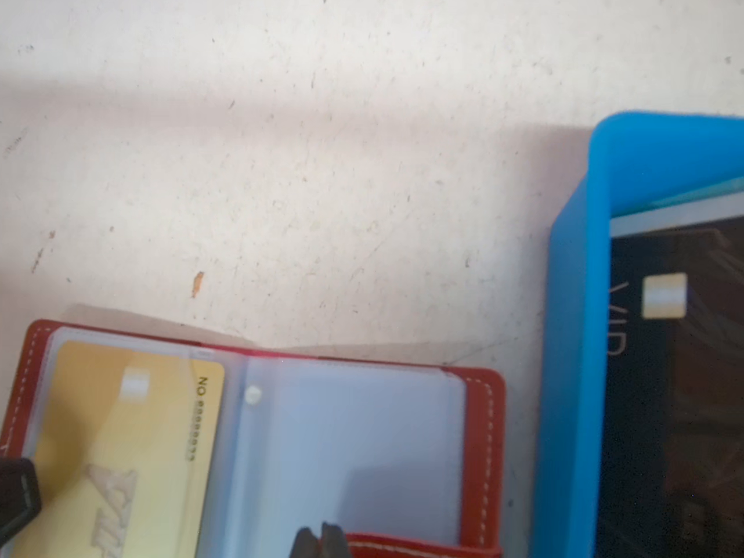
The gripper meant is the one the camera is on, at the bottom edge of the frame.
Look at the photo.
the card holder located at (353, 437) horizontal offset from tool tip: right: 0.012 meters
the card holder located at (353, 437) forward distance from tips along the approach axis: 0.024 meters
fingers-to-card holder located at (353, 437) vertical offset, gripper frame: up: 0.010 meters
